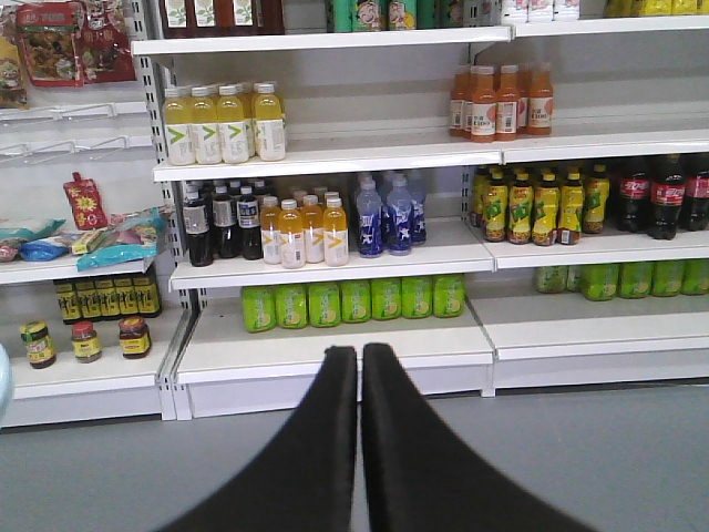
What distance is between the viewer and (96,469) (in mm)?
1410

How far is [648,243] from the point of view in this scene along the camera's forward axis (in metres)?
1.549

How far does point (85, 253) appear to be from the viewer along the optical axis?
58.69 inches

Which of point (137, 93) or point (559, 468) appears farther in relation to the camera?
point (137, 93)

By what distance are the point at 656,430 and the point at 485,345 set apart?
0.479 m

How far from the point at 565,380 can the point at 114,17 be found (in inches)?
63.78

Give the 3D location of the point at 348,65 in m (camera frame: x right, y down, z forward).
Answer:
(-0.011, -0.537, 1.620)

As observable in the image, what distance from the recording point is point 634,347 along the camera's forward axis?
1554 mm

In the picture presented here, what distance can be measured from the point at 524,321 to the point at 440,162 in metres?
0.609

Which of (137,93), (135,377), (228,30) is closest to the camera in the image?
(228,30)

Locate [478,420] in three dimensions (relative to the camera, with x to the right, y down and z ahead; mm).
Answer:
(347, 476, 1520)

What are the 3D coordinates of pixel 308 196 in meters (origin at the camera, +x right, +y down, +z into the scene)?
(-0.117, -0.138, 1.475)

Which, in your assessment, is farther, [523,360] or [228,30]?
[523,360]

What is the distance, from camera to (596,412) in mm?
1528

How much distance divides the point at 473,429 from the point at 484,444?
0.215 ft

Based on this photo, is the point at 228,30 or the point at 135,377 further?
the point at 135,377

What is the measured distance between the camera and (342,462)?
78mm

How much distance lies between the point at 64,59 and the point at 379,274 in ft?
3.477

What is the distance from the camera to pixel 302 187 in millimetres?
1635

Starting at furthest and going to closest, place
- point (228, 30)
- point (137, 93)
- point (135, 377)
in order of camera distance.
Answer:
point (137, 93) → point (135, 377) → point (228, 30)

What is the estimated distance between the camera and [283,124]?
4.637ft

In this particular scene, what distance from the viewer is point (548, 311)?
1728 millimetres

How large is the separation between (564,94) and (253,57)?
3.088 ft
